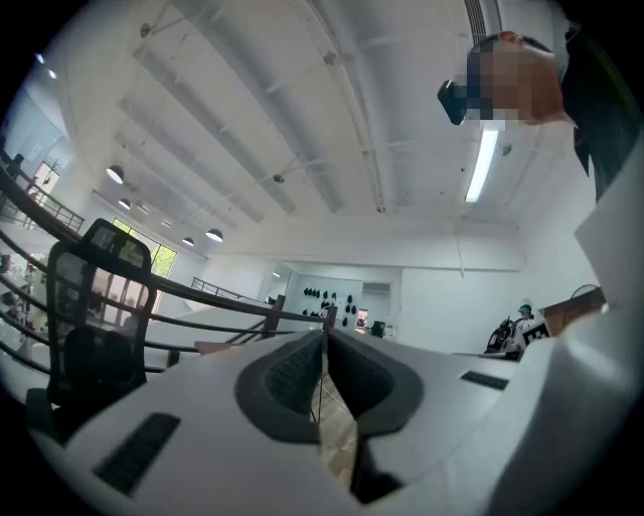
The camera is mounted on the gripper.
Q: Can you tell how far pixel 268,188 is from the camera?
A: ~138.9 in
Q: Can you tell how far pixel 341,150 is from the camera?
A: ~92.0 in
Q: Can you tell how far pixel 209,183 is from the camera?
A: ~135.6 in
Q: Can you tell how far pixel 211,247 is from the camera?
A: ~246.1 in
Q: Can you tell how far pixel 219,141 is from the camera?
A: ~90.2 in
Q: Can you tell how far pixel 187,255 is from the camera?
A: ~218.1 in
